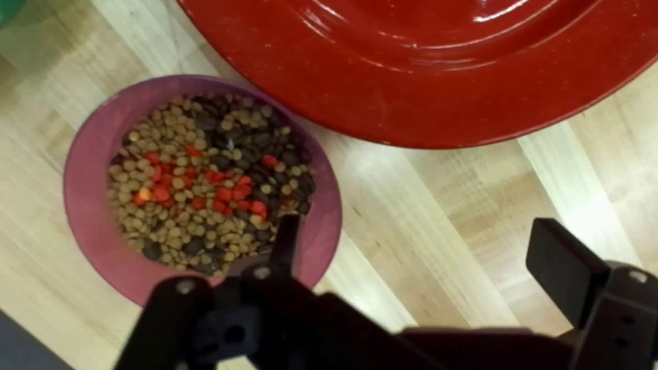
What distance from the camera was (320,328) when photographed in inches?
3.36

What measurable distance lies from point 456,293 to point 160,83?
19.9cm

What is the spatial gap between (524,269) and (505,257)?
0.015 m

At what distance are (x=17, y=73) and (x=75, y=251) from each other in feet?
0.318

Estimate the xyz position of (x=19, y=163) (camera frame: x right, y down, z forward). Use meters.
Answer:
(-0.159, -0.011, 0.219)

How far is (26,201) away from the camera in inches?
8.91

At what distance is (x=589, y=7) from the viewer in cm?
18.1

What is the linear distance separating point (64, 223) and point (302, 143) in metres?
0.139

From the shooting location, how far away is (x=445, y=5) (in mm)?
187

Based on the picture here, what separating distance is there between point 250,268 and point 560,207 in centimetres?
18.7

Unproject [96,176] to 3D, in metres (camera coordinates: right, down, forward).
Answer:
(-0.115, -0.004, 0.209)

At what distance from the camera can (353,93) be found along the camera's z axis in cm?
18.4

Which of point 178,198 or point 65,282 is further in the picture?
point 65,282

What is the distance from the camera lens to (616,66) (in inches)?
7.09

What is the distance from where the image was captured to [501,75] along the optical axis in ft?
0.615

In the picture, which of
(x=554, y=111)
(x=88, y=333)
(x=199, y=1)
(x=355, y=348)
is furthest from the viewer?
(x=88, y=333)

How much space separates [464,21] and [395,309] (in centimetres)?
16.6

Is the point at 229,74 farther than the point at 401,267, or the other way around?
the point at 401,267

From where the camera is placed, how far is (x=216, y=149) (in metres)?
0.202

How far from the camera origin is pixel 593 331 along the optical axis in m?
0.084

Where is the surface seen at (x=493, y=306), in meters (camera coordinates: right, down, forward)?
(0.100, 0.074, 0.252)

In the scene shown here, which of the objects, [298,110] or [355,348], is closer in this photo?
[355,348]

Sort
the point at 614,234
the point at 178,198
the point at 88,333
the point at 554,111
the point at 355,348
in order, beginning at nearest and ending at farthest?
the point at 355,348 < the point at 554,111 < the point at 178,198 < the point at 614,234 < the point at 88,333
